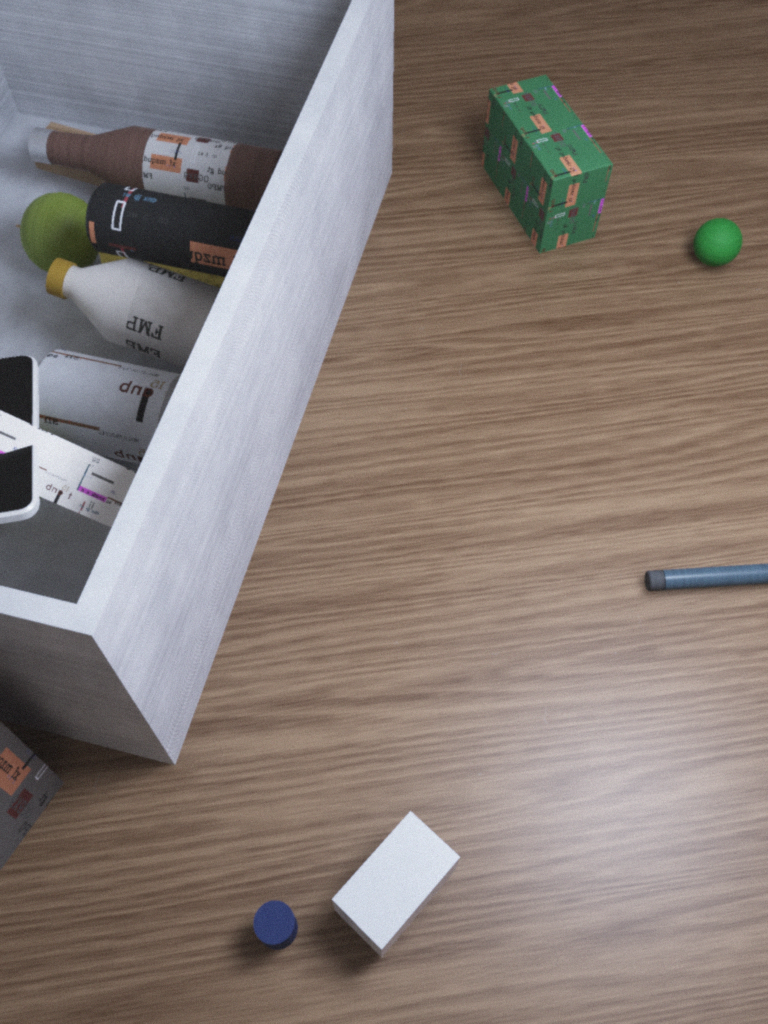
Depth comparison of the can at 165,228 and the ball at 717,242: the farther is the ball.
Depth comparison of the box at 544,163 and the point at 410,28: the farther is the point at 410,28.
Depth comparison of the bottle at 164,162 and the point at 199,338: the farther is the bottle at 164,162.
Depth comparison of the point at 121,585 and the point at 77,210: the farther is the point at 77,210.
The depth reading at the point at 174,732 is 63.9 cm.
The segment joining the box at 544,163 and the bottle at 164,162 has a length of 32.7 cm.
